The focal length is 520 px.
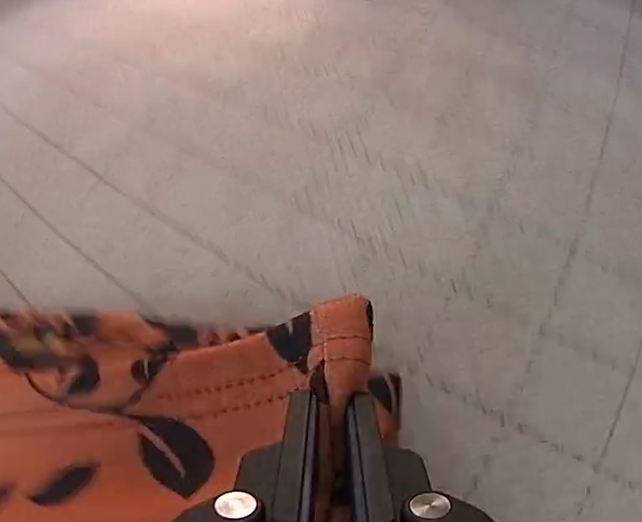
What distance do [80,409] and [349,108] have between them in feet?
0.548

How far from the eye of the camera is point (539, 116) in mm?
205

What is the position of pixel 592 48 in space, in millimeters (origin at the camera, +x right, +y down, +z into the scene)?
(137, -107, 220)

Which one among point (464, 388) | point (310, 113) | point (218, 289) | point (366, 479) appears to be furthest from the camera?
point (310, 113)

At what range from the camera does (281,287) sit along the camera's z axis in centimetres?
18.9

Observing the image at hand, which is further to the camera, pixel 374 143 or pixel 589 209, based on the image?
pixel 374 143

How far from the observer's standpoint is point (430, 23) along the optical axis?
24.9cm

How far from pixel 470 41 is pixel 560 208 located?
10.6 cm

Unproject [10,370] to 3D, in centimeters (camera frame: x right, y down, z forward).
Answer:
(-12.0, 4.2, 17.2)

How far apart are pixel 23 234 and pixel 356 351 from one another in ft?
0.618

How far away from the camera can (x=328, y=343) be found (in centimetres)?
13.8

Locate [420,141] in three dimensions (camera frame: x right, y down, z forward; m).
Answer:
(0.041, -0.050, 0.210)

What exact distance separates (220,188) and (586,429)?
0.556 feet

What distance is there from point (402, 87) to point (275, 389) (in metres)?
0.152

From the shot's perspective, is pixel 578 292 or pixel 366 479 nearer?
pixel 366 479

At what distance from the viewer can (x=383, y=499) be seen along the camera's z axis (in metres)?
0.079

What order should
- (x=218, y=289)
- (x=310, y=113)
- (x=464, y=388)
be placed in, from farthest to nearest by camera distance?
(x=310, y=113), (x=218, y=289), (x=464, y=388)

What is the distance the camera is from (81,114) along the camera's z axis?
26.7cm

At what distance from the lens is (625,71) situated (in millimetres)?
210

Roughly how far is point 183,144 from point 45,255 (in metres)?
0.085

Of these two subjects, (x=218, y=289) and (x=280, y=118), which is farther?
(x=280, y=118)

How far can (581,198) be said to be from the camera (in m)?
0.182

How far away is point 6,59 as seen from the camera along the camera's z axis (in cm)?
33.4
